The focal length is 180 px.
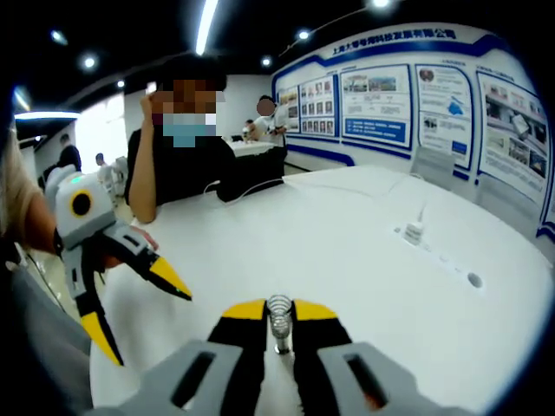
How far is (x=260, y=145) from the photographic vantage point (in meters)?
2.032

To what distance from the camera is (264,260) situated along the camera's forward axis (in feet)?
0.927

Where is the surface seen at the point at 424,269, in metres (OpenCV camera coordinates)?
(0.239, 0.091, 0.222)

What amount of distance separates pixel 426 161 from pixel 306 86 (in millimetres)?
2612

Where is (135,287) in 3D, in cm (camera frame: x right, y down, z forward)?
(-23.5, 11.9, 21.0)

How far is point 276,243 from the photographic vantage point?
320mm

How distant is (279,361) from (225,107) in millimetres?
4782

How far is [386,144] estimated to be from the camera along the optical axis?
186.2 cm

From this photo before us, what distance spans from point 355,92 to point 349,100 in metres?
0.180

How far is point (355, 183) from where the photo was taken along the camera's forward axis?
0.611 metres

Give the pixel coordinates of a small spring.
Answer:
(277, 303)

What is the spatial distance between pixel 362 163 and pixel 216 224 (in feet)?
8.032

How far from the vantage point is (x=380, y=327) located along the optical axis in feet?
0.515

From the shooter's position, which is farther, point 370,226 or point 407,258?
point 370,226

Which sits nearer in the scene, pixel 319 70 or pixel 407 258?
pixel 407 258

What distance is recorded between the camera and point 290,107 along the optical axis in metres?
3.511

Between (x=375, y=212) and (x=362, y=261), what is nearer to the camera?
(x=362, y=261)

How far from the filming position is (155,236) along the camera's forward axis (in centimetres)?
35.0
